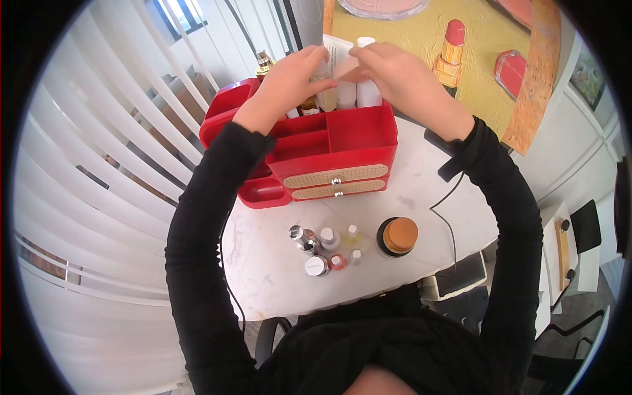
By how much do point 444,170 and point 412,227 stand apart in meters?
0.131

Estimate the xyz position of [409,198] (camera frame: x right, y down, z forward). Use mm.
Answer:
(204, -21, 449)

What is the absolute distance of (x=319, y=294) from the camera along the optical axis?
0.407m

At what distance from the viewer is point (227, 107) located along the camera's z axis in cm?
30.7

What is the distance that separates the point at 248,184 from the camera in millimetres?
488

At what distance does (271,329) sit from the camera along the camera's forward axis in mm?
479

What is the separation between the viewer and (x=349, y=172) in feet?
1.183

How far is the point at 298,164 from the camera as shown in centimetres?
34.6

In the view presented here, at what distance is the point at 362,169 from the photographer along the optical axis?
1.169ft

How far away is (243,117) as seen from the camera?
209mm

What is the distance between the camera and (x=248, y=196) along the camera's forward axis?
0.490 meters

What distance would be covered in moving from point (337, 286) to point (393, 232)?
180 mm

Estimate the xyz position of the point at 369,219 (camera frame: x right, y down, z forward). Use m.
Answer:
(0.102, 0.027, 0.440)

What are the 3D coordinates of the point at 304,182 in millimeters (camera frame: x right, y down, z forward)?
(-36, -47, 378)

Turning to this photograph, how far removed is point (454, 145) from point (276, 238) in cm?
40.8

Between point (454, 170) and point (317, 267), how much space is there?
273 mm
